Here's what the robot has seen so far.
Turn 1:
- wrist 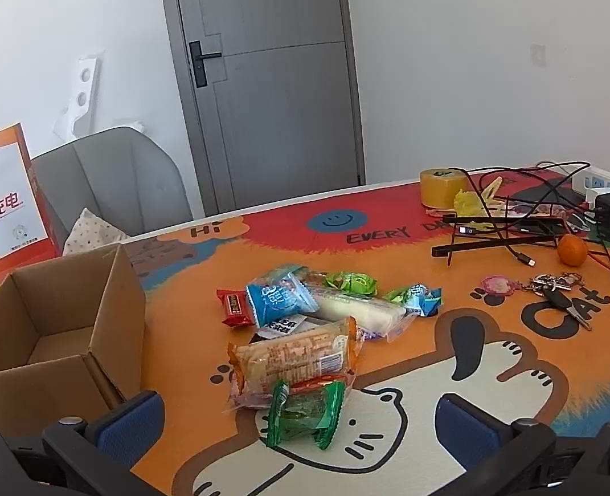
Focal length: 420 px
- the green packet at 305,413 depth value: 296mm.
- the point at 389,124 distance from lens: 1835mm.
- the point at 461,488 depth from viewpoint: 60mm.
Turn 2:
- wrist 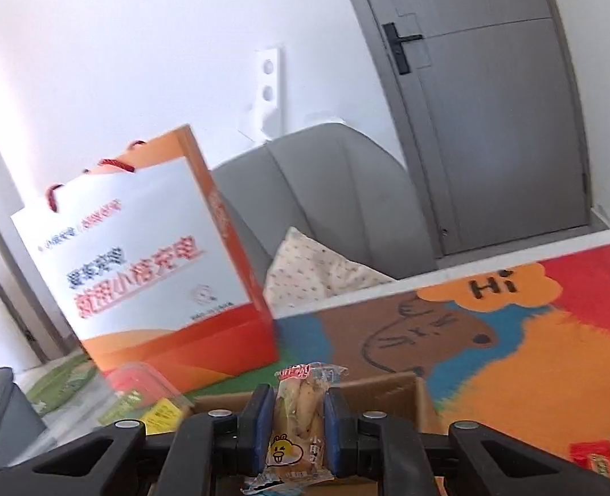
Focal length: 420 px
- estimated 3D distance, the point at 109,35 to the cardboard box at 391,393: 2173mm.
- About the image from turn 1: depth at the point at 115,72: 1800mm.
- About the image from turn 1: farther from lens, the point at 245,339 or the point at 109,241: The point at 109,241.
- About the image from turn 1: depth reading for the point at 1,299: 386mm.
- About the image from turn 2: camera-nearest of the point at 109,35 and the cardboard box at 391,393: The cardboard box at 391,393.
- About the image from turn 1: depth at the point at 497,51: 969mm.
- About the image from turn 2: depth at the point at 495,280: 452mm.
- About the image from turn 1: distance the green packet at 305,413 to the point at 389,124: 1725mm.
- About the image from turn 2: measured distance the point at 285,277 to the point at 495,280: 480mm.
